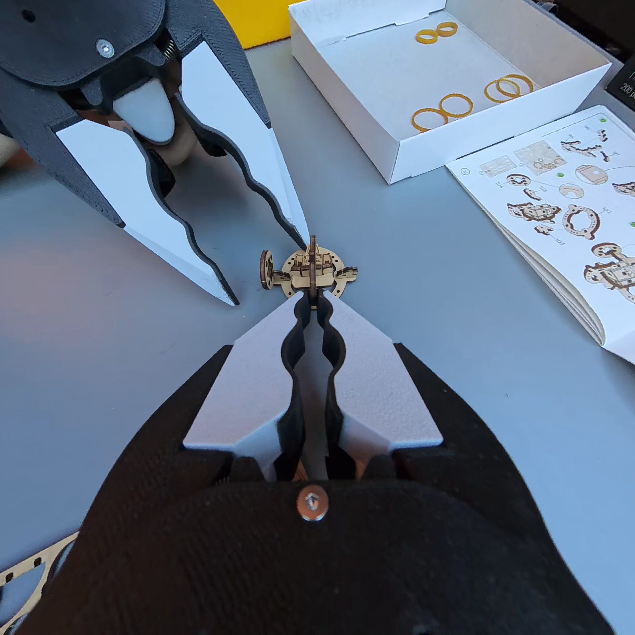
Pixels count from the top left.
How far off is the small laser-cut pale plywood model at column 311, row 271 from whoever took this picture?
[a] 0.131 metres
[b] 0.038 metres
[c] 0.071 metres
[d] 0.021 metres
a
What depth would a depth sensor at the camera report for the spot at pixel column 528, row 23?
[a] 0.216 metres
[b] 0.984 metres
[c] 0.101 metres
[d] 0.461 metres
a
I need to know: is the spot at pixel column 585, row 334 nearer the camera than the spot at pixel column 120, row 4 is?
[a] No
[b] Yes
a
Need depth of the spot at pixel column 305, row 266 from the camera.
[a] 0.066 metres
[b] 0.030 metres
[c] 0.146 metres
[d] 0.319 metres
c
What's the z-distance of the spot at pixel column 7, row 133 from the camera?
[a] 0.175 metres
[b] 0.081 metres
a
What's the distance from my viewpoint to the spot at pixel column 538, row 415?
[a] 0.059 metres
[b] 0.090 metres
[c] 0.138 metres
c
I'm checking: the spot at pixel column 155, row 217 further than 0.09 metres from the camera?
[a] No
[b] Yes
b
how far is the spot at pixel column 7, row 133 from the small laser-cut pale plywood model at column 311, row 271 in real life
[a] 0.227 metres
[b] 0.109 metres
a
